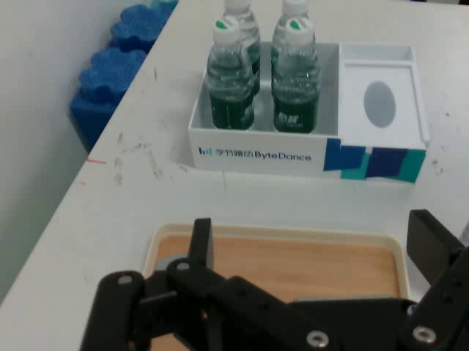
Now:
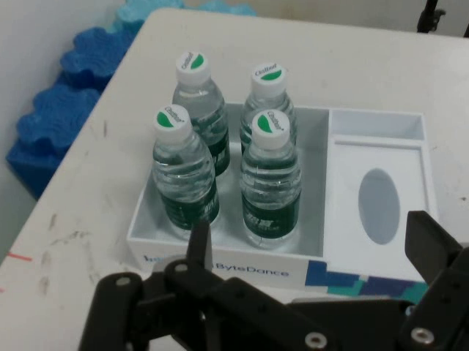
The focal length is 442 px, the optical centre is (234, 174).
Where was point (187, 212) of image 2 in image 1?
[232, 112]
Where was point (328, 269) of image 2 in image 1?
[342, 144]
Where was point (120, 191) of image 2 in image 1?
[171, 116]
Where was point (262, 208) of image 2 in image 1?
[290, 103]
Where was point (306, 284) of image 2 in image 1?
[324, 169]
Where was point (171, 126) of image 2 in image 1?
[226, 28]
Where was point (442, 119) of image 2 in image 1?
[430, 60]
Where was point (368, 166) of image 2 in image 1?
[371, 79]
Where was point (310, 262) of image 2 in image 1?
[328, 139]
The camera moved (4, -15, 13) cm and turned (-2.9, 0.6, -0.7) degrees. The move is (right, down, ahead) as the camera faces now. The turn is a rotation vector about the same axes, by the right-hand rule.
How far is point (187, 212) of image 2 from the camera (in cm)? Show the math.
Match in image 1: (232, 112)
Lens distortion: small
Without the rotation = (232, 112) rotated by (2.9, -0.6, 0.7) degrees = (228, 89)
Disparity in y = 89 - 212 = -123 px
Pixels from centre = 89 - 174 = -85 px
Depth = (focal length × move down - pixels from centre × move ahead) / disparity = (442 × (-15) - (-85) × 13) / (-123) = (-6630 - (-1105)) / (-123) = -5525 / (-123) = 44.9 cm
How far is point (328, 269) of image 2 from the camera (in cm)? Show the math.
Match in image 1: (342, 144)
Lens distortion: small
Without the rotation = (342, 144) rotated by (2.9, -0.6, 0.7) degrees = (338, 123)
Disparity in y = 123 - 269 = -146 px
Pixels from centre = 123 - 174 = -51 px
Depth = (focal length × move down - pixels from centre × move ahead) / disparity = (442 × (-15) - (-51) × 13) / (-146) = (-6630 - (-663)) / (-146) = -5967 / (-146) = 40.9 cm
